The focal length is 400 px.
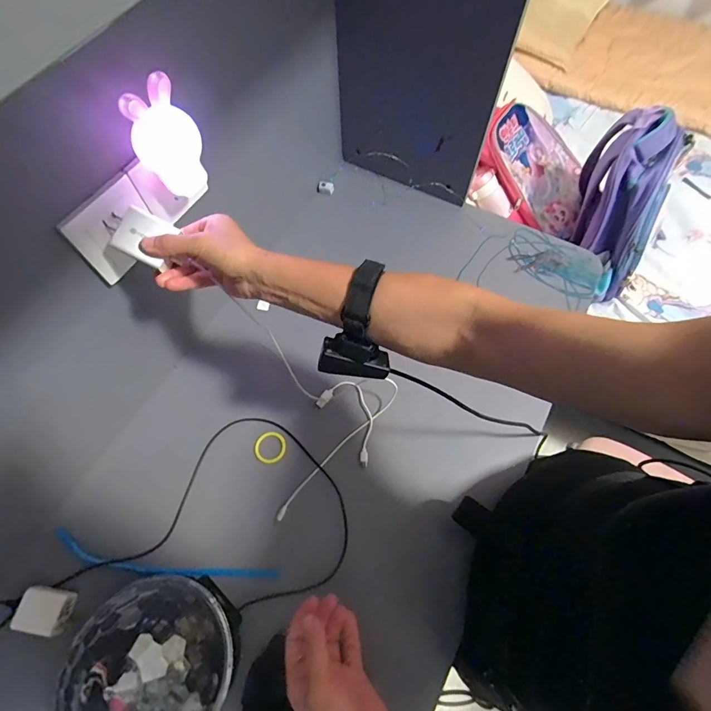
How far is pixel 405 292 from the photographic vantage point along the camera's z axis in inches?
13.62

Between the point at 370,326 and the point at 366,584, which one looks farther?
the point at 366,584

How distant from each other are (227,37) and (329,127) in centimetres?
20.2

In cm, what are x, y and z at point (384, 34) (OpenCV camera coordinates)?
(4.0, -45.0, 55.8)

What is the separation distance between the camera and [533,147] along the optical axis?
97.7 cm

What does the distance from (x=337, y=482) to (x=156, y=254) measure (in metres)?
0.355

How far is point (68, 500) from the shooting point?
503 mm

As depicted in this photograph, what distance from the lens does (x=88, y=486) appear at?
1.700 ft

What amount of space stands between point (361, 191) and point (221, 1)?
1.141 ft

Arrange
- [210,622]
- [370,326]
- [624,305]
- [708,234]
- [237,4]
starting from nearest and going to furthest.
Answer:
[370,326] < [210,622] < [237,4] < [624,305] < [708,234]

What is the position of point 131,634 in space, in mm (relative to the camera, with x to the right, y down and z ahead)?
(-210, 262, 374)

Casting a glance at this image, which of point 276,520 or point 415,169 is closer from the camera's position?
point 276,520

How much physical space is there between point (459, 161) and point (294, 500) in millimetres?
584

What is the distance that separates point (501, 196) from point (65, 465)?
951 millimetres

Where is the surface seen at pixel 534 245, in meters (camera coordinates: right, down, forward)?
(0.314, -0.193, 0.699)

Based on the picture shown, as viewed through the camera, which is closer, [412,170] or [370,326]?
[370,326]

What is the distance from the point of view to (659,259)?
103.6 centimetres

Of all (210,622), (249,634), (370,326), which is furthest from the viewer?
(249,634)

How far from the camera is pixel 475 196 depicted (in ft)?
3.009

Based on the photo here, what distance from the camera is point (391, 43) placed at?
564 millimetres

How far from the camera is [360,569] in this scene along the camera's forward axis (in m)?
0.514

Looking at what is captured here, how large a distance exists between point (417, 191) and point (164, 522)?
0.680 metres

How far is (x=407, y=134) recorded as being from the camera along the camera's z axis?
65.9 centimetres
